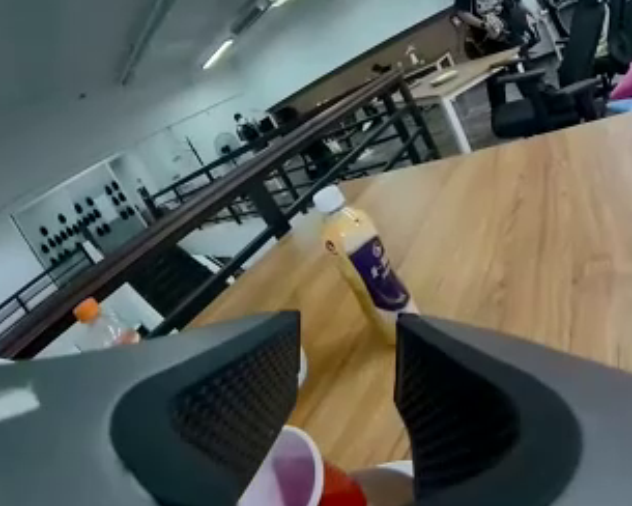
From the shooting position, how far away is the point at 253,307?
0.692 metres

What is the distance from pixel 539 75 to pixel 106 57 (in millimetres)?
6066

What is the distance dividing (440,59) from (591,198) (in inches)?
203.78

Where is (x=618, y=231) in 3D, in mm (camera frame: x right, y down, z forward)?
(395, -3, 311)

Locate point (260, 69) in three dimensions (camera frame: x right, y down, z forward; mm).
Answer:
(-1189, -3554, 5445)

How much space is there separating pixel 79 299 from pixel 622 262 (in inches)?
39.22

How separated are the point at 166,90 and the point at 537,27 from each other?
22.127 ft

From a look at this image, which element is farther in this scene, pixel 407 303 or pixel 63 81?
pixel 63 81

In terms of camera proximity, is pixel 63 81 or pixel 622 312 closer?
pixel 622 312

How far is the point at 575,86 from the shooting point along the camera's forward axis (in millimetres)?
831

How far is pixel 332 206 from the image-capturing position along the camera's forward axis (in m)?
0.336

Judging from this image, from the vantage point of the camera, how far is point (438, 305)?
42.4cm

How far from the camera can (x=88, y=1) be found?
8.276ft

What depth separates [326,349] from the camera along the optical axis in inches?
18.77

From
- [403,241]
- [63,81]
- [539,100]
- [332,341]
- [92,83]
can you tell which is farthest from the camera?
[92,83]

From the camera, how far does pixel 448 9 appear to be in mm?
3804

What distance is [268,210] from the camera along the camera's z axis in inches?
42.12

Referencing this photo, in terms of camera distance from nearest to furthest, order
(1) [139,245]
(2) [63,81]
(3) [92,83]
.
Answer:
(1) [139,245] → (2) [63,81] → (3) [92,83]

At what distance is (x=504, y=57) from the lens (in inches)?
65.20

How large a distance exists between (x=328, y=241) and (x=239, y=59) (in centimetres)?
638.9

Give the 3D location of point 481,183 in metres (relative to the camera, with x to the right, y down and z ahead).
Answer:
(0.357, -0.136, 0.606)

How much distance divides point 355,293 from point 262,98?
20.952 ft

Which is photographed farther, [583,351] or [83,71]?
[83,71]
